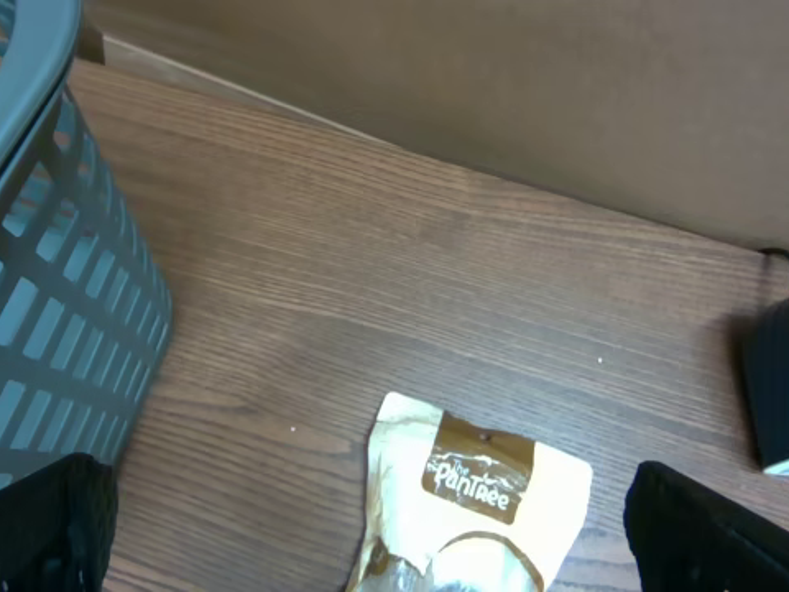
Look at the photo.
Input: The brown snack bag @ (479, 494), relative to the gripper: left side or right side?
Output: Right
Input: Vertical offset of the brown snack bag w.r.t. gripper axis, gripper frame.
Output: Down: 20.3 cm
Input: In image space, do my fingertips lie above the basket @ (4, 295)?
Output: No
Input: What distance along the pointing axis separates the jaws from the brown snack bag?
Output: 19.2 cm
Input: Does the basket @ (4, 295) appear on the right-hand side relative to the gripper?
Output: No
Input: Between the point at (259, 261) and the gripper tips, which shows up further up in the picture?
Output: The point at (259, 261)
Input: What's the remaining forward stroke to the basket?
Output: 9.7 cm
